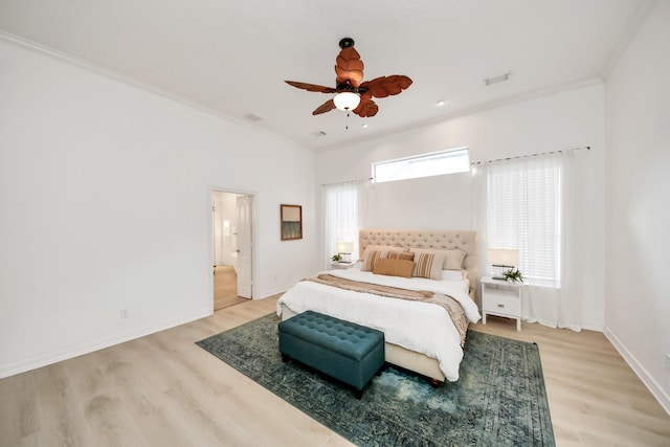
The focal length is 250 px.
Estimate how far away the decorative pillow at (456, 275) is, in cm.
377.4
